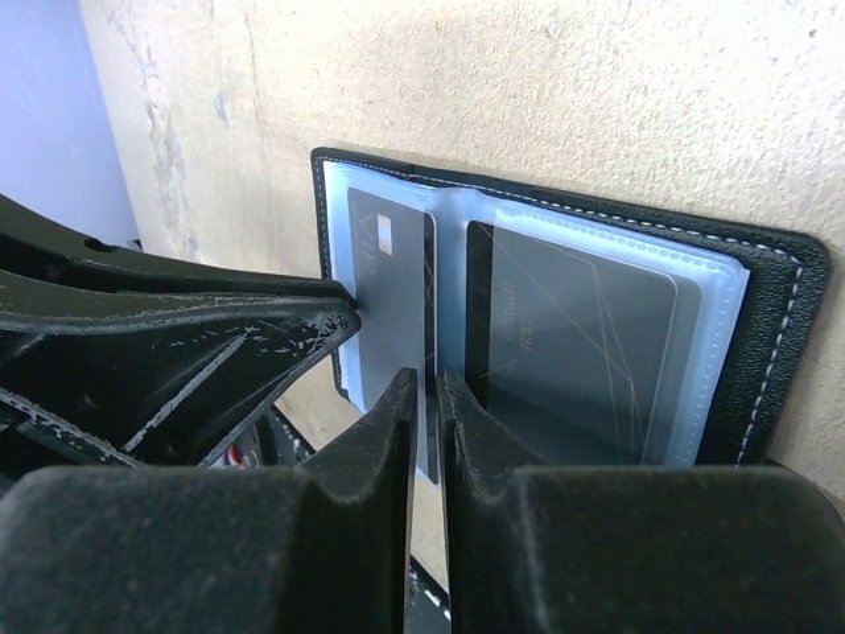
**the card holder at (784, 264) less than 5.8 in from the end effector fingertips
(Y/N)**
Y.

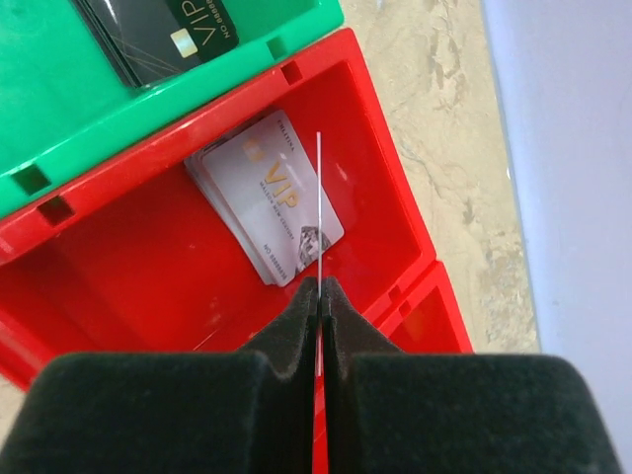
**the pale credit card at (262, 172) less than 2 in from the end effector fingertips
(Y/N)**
N.

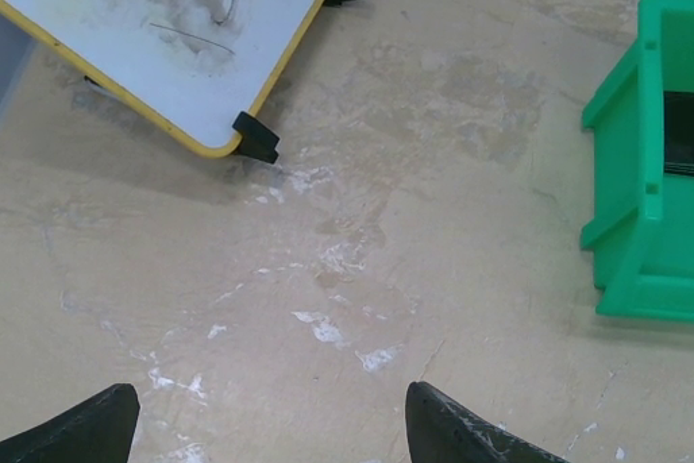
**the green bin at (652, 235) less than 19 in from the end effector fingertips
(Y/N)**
Y.

